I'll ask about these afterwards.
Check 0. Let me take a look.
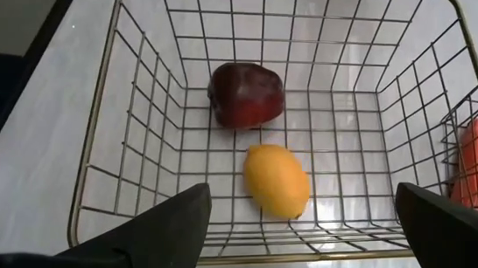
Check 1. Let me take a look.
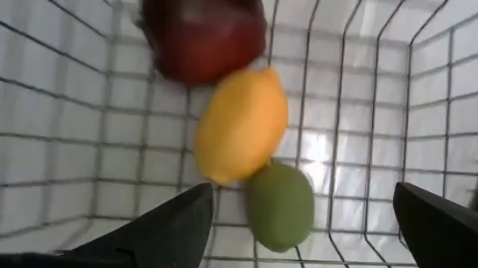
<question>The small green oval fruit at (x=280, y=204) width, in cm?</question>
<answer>4.4</answer>
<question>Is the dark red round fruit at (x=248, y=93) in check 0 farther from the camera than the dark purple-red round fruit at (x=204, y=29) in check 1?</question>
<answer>yes</answer>
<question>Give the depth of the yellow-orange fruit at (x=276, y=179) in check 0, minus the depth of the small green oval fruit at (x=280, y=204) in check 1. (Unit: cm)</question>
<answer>8.1</answer>
